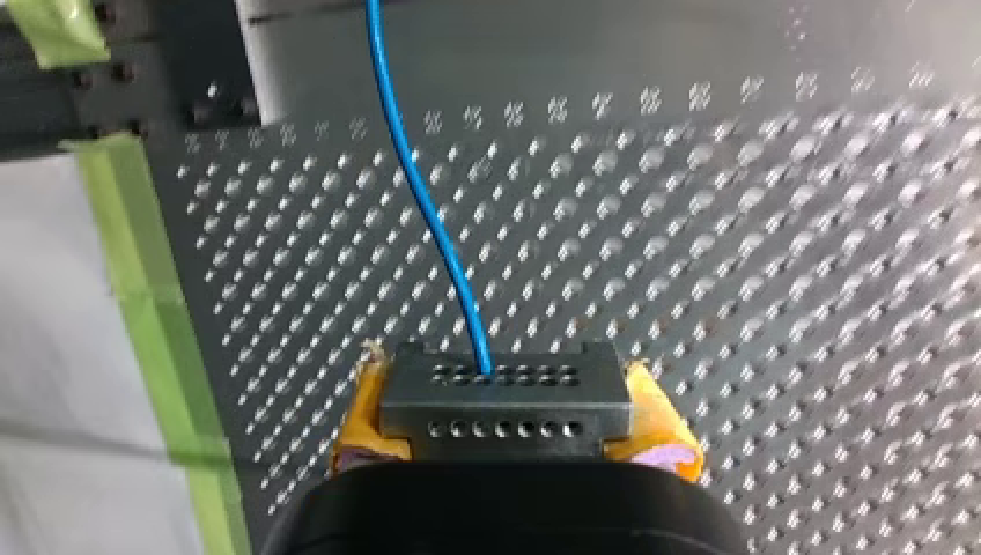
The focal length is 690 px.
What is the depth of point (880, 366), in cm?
30.1
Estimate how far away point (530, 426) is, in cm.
11.2
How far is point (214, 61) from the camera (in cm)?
34.6
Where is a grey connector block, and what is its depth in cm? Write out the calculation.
Pixel: (540, 410)
Edge pixels: (382, 401), (630, 401)
Span in the image = 630 - 382 = 248 px
Real span ≈ 4.0 cm
Distance = focal length * real span / span in the image = 690 * 4.0 / 248 = 11.1 cm
